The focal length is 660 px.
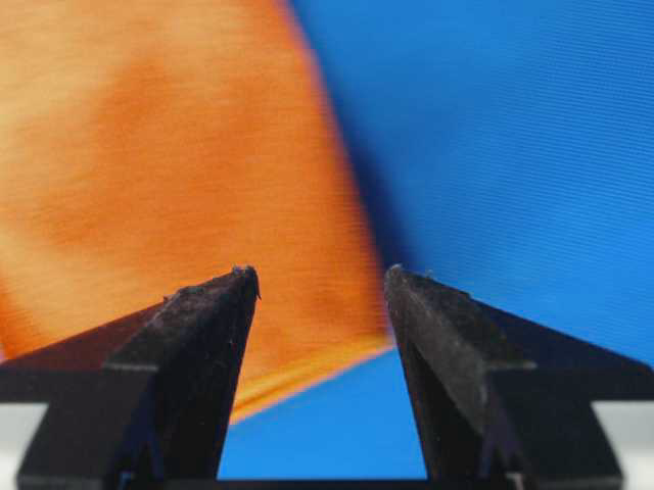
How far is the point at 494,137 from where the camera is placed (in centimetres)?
23.4

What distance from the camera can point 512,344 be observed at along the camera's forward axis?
0.313 ft

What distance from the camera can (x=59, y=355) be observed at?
3.61 inches

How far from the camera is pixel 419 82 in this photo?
0.776ft

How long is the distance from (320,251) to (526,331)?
14.4 cm

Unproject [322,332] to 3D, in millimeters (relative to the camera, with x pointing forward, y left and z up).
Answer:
(243, 0, -28)

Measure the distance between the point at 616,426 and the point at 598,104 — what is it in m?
0.180

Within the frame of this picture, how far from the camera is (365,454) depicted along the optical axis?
0.246m

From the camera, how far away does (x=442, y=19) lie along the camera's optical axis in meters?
0.235

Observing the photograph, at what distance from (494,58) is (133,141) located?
0.437ft

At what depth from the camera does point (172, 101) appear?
0.244m

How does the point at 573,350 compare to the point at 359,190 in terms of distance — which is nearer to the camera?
the point at 573,350

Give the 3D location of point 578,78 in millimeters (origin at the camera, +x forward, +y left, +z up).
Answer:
(230, -89, 61)

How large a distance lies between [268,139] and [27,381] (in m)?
0.170

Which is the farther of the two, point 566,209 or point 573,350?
point 566,209

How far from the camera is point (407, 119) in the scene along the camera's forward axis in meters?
0.238

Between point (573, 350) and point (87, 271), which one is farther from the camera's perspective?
point (87, 271)

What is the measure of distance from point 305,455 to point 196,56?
15.3 cm

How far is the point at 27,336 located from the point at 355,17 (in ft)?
0.556

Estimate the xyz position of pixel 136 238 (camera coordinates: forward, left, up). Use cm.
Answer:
(24.5, 6.9, 0.6)

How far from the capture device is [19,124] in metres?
0.248
